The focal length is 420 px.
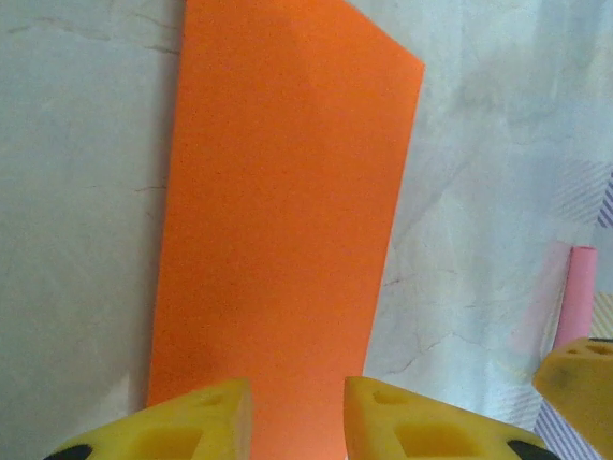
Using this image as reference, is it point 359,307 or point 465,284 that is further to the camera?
point 465,284

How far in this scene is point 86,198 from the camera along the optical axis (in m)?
0.08

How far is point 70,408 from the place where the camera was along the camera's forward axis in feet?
0.28

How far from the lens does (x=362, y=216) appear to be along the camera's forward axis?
14.5cm

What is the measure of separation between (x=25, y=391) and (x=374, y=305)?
4.71 inches

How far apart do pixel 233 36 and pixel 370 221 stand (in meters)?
0.08

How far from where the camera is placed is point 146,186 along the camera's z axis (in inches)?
3.37

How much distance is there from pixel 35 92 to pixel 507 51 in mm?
207

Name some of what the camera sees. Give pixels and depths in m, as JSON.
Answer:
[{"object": "sheet", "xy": [283, 196], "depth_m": 0.115}]

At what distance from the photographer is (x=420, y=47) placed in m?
0.15

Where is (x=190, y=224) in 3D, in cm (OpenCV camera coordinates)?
(-2.6, -0.1, 9.5)

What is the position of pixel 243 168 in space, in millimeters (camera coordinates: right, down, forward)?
(-15, -15, 103)

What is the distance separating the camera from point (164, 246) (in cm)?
9.1

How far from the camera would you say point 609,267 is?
0.58 m

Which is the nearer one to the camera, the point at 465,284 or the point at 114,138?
the point at 114,138

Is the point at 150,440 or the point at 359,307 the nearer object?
the point at 150,440

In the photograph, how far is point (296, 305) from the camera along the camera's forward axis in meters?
0.13

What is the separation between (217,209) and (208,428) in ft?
0.16
